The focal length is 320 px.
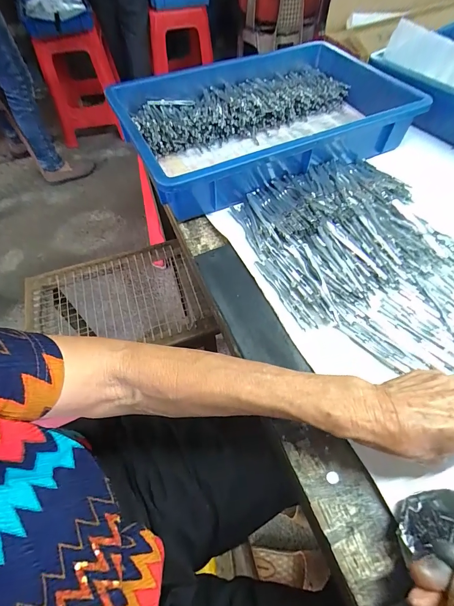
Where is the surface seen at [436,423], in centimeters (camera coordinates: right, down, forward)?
(14.4, 8.3, 21.7)

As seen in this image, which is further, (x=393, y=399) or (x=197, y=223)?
(x=197, y=223)

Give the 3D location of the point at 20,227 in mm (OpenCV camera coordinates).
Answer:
(-1020, -375, 1556)

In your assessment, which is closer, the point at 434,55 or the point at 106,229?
the point at 434,55

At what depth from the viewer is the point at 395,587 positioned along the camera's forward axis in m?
0.23

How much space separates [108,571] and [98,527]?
3.0cm

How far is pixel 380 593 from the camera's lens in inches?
8.85

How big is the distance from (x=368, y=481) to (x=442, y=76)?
2.047ft

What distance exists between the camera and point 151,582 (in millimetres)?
257

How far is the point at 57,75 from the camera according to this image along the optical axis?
6.660ft

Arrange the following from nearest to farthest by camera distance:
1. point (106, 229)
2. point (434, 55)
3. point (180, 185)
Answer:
point (180, 185)
point (434, 55)
point (106, 229)

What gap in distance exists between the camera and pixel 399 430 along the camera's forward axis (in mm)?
217

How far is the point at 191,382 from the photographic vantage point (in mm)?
243

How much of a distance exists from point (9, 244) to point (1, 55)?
2.769 ft

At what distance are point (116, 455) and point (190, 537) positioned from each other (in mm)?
112

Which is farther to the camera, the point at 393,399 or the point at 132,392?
the point at 132,392

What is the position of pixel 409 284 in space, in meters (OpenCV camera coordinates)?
(0.212, -0.022, 0.366)

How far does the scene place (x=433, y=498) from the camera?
235 millimetres

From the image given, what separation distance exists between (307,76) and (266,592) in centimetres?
79.7

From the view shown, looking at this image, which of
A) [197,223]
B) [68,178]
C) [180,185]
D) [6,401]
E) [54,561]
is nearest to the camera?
[6,401]

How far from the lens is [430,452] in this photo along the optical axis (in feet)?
0.72

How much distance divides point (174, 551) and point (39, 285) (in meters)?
0.53

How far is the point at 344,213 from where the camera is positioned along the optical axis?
409 mm
